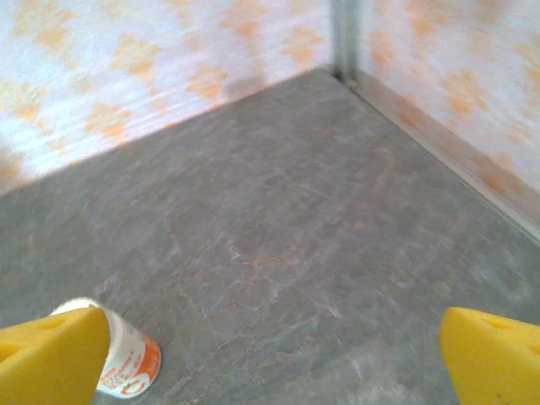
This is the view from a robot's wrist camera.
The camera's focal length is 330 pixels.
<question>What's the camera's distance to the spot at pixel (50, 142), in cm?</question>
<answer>Roughly 42.1 centimeters</answer>
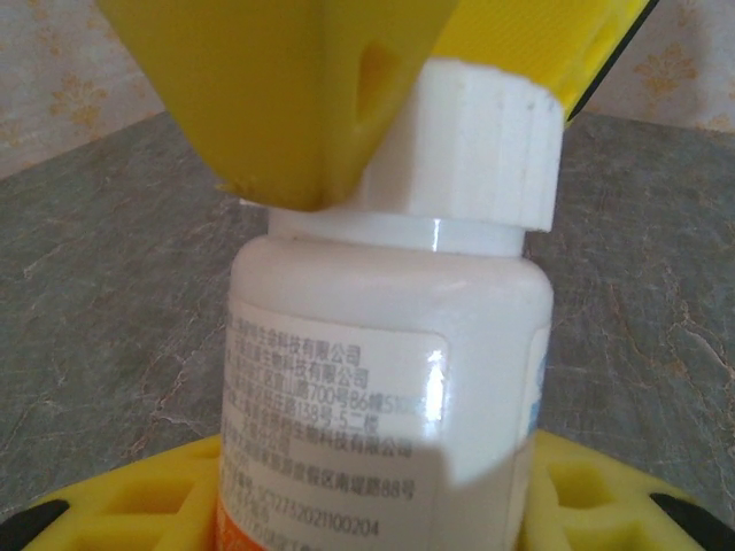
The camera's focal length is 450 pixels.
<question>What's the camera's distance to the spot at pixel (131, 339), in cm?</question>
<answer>Roughly 25.6 centimeters</answer>
